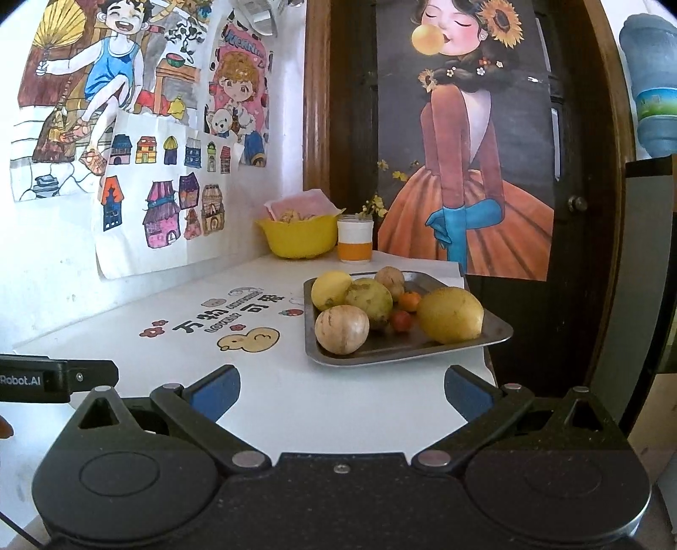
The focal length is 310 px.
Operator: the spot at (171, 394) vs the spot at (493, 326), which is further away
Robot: the spot at (493, 326)
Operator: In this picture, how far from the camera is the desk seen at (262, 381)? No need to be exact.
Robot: 24 cm
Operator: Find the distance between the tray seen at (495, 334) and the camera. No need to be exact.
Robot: 28 cm
